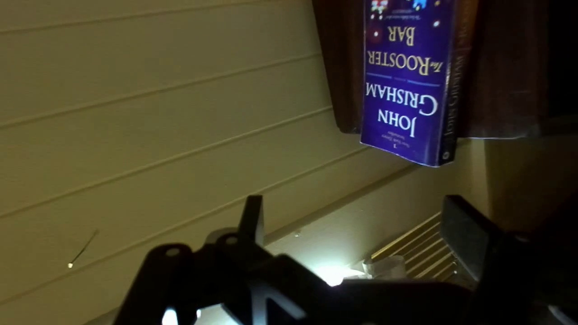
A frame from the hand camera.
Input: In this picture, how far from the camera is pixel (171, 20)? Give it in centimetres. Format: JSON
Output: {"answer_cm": 40.3}
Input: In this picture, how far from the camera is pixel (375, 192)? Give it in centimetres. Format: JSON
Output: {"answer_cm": 60.5}
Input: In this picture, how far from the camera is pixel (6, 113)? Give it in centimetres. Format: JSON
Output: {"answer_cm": 34.6}
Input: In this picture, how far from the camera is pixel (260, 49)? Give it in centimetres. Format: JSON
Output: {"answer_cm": 46.6}
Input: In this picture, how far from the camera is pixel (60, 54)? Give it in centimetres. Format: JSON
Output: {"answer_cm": 35.7}
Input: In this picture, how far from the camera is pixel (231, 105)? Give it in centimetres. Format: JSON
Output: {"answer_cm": 46.1}
